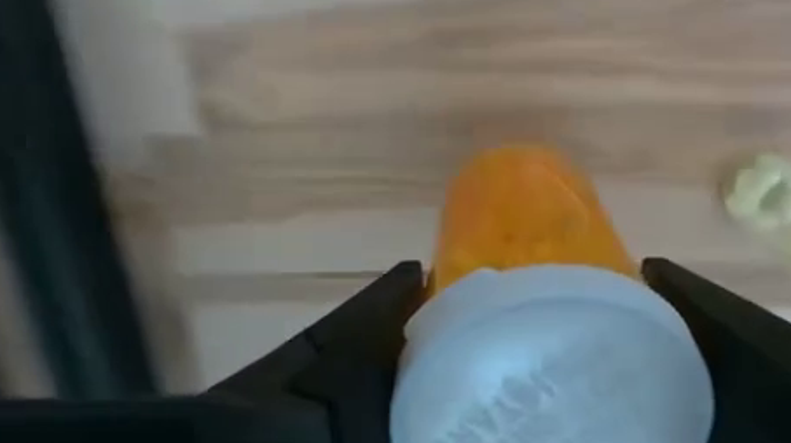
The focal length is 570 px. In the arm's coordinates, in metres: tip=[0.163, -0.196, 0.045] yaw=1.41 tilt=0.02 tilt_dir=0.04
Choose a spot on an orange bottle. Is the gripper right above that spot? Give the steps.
Orange bottle: at (529, 297)
Going straight down, the gripper lands at: (531, 287)
Gap right in the image ≈ -0.003 m
Gap up in the image ≈ 0.021 m
Image right, in the arm's axes = (cos(yaw), sin(yaw)) = (cos(1.41), sin(1.41)) = (0.160, 0.987)
Image up, in the arm's axes = (-sin(yaw), cos(yaw)) = (-0.987, 0.160)
Move = gap right * image right + gap up * image up = -0.003 * (0.160, 0.987) + 0.021 * (-0.987, 0.160) = (-0.021, 0.000) m
Goal = tip + move = (0.163, -0.196) + (-0.021, 0.000) = (0.142, -0.196) m
Length of the move = sqrt((-0.021)^2 + 0.000^2) = 0.021 m
Lined up (within 0.02 m)? 0.021 >= 0.02, so no
